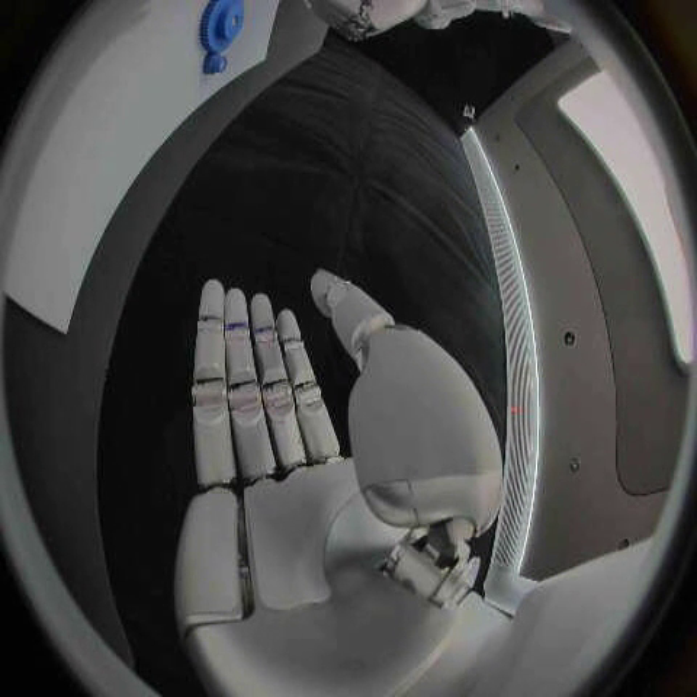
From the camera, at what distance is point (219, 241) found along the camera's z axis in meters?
0.168

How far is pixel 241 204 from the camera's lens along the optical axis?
184 millimetres

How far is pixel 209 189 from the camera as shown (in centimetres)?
16.9

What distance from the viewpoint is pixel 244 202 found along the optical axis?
0.185 meters

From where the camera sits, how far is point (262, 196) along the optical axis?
0.641 ft
